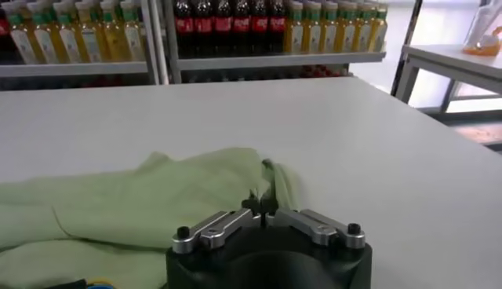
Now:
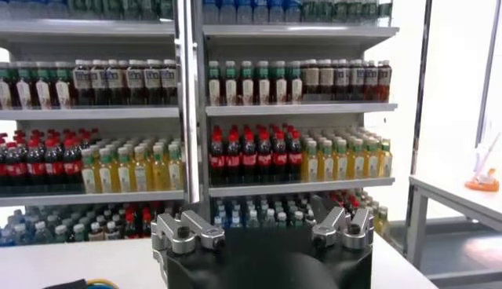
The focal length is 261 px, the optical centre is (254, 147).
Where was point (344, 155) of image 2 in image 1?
[333, 23]
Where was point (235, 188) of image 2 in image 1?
[208, 60]
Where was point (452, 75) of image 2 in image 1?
out of view
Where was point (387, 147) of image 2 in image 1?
[384, 14]
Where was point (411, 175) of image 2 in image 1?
[405, 45]
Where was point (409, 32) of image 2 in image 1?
out of view
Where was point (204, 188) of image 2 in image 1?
[171, 61]
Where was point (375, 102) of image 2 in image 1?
out of view
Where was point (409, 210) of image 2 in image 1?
[395, 86]
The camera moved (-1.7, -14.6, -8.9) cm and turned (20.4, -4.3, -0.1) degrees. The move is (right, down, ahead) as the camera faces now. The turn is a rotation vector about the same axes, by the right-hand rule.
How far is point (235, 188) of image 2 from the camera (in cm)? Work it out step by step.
Same point in image 1: (208, 60)
Lens distortion: small
Without the rotation = (208, 60) rotated by (-20.4, 4.3, 0.1) degrees = (230, 156)
Disparity in y = 156 − 188 = -32 px
Pixels from centre = 156 − 147 = 9 px
Depth = (focal length × move down − pixels from centre × move ahead) ÷ disparity = (261 × (-14.6) − 9 × (-8.9)) ÷ (-32) = (-3810.6 − (-80.1)) ÷ (-32) = -3730.5 ÷ (-32) = 116.6 cm
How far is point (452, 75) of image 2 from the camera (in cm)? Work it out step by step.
Same point in image 1: out of view, so can't triangulate
Depth by eye ≈ 180.7 cm
